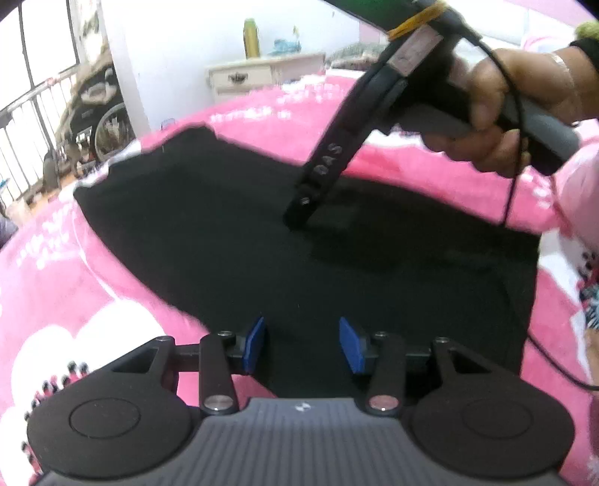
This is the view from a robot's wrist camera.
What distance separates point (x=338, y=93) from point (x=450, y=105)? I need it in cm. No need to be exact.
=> About 57 cm apart.
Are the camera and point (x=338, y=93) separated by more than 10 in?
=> yes
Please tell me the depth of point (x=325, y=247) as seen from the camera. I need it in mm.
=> Maybe 214 mm.
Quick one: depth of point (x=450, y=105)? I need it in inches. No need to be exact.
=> About 5 in from the camera.
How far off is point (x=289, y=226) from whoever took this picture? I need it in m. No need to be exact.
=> About 0.23 m.
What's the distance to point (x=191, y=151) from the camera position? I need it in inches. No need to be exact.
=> Roughly 15 in from the viewpoint.
